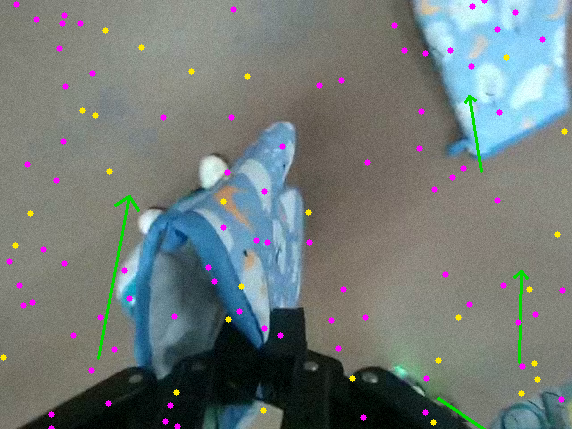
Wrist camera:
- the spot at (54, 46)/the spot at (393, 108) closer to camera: The spot at (54, 46)
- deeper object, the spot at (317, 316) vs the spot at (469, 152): The spot at (317, 316)
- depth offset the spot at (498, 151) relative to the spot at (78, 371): -78 mm
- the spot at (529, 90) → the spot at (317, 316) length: 422 mm
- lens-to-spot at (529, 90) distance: 415 mm
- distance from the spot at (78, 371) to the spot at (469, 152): 668 mm
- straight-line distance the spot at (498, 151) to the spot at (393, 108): 168 mm
